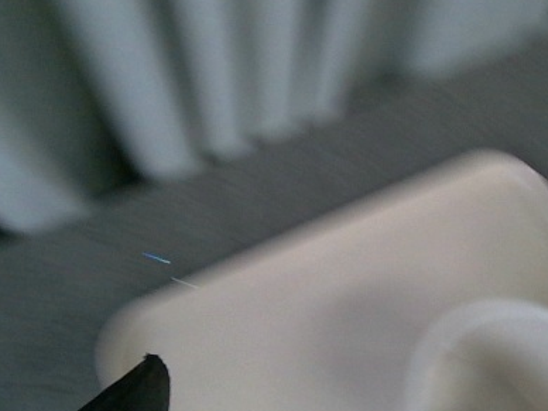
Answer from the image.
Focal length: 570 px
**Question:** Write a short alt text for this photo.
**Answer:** Blurry pale tray on a dark grey surface

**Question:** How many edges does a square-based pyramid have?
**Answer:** Eight

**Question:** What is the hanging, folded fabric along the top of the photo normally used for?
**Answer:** It looks like a curtain, which is normally used to block light or give privacy.

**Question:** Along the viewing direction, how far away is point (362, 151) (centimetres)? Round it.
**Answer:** 44 cm

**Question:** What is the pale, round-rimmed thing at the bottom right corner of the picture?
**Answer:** Possibly a white cup or bowl

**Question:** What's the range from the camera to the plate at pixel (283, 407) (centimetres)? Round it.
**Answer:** 33 cm

